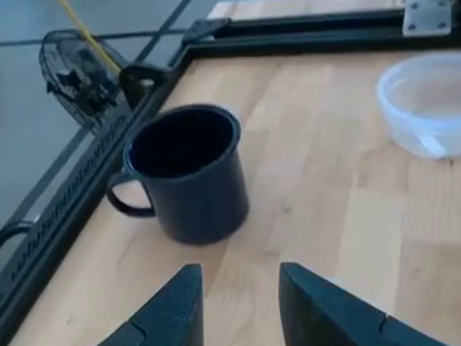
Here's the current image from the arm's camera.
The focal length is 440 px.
Compared with the jaws, the black cup is off to the left.
Along the gripper's pointing direction, the black cup lies ahead of the fingertips by 31.2cm.
